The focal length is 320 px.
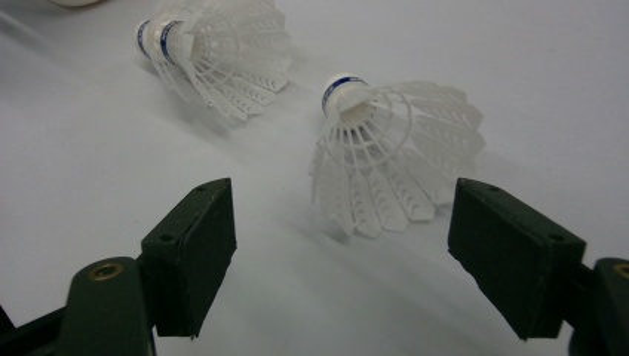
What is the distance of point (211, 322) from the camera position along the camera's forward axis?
0.116m

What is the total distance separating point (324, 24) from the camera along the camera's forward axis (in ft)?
0.756

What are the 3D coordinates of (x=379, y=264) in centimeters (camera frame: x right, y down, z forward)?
(2.5, 3.4, 12.4)

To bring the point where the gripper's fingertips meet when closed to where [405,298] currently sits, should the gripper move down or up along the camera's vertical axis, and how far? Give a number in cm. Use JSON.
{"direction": "down", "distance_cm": 3.7}

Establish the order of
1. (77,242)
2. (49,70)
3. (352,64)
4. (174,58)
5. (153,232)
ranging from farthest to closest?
(49,70) > (352,64) > (174,58) > (77,242) > (153,232)

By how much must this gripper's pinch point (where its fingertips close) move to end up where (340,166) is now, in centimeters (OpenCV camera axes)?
(0.4, -1.2, 4.1)

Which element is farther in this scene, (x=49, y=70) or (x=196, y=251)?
(x=49, y=70)

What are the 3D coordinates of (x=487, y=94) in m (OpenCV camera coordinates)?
(0.095, -0.046, 0.176)

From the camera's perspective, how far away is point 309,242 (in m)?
0.132

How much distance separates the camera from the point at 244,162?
16.0 centimetres

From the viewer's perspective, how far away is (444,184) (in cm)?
14.3

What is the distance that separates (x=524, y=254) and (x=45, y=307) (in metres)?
0.161

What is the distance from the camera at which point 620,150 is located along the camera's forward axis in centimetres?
14.7

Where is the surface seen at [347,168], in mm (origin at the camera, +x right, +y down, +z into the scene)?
(16, -4, 153)

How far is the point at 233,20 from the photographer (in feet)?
0.594

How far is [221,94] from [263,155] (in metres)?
0.054

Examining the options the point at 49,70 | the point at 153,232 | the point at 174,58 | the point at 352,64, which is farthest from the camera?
the point at 49,70

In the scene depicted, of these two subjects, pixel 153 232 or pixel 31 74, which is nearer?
pixel 153 232

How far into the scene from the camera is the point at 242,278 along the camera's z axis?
12.5 cm

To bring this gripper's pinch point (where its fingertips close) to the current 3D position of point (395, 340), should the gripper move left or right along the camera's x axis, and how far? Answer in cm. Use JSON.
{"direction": "right", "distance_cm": 1.9}

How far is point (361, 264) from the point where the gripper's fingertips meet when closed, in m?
0.031

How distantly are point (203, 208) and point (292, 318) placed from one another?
0.060 meters

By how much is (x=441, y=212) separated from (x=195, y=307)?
10.4cm

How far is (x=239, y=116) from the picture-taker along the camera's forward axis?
0.579 feet

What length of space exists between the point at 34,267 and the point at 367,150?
15.3 centimetres

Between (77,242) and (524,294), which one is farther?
(77,242)
